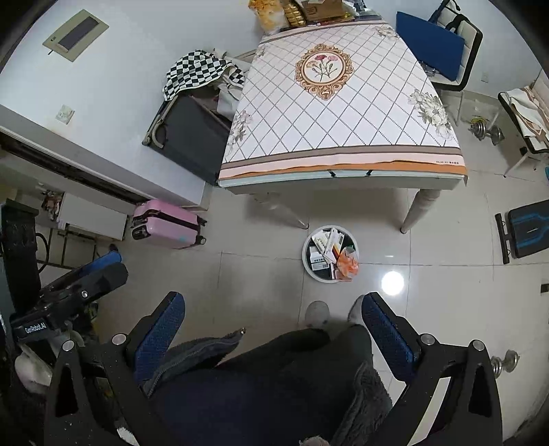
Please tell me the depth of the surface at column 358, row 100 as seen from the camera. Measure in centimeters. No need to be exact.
Roughly 47cm.
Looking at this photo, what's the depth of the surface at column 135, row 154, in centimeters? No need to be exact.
Roughly 98cm.
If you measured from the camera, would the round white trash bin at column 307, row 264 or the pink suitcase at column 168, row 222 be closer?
The round white trash bin is in front.
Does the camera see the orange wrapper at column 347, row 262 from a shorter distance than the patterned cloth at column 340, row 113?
no
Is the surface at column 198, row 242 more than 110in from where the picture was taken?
no
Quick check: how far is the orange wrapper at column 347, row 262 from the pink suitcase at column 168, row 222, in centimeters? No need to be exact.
roughly 105cm
